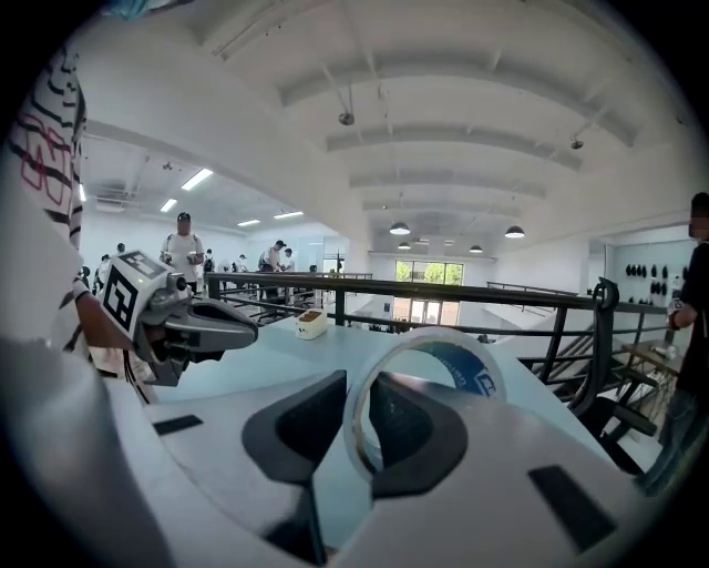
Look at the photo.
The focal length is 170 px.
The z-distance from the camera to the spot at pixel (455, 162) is 3.01m.
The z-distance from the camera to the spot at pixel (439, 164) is 3.23m.
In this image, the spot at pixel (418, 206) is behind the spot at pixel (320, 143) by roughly 1.99m.
